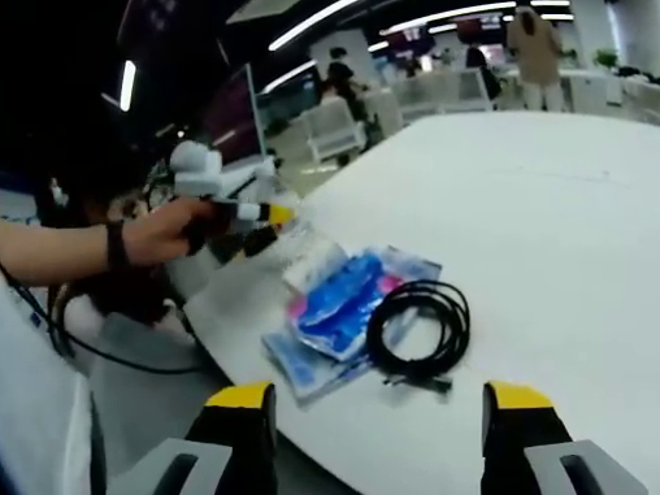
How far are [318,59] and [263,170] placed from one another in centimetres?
429.8

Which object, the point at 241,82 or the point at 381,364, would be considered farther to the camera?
the point at 241,82

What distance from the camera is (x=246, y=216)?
1.162 ft

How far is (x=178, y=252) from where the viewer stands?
305 mm

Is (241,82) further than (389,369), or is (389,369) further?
(241,82)

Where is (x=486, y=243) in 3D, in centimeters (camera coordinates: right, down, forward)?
(20.5, -0.7, 32.2)

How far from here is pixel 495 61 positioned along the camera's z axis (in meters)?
2.187

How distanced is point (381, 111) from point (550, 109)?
6.867ft

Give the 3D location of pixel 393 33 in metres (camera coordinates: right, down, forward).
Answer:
(0.688, -2.828, 2.731)

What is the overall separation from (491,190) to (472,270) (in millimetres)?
213

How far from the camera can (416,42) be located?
2669 mm

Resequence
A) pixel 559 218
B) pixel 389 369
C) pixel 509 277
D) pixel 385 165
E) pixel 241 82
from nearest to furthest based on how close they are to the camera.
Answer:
pixel 389 369 < pixel 509 277 < pixel 559 218 < pixel 241 82 < pixel 385 165

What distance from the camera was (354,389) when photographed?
0.790 ft

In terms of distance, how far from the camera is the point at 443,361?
21.1 cm

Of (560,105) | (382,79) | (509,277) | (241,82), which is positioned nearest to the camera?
(509,277)

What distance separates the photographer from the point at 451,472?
0.456ft

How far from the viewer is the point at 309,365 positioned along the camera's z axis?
277 millimetres

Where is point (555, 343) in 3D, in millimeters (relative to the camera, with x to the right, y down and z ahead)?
(201, 86, 176)

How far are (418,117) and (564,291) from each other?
2849 mm

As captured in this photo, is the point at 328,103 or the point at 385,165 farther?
the point at 328,103

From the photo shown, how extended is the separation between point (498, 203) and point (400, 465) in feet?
1.304

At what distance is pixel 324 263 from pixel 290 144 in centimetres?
403.9

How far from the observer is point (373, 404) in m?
0.219
